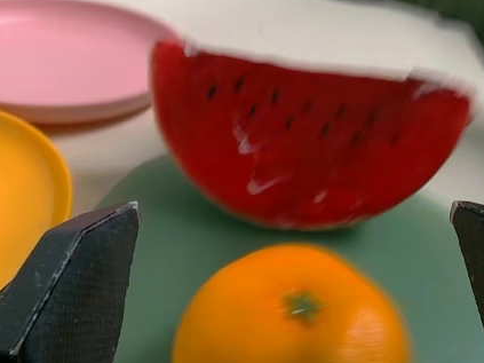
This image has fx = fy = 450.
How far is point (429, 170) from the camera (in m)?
0.211
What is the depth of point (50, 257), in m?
0.068
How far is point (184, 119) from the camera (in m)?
0.210
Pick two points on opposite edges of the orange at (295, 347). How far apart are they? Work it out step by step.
True size: about 6.8 cm
Endpoints: (173, 347), (409, 347)
Size in pixels = 409 - 173 = 236 px
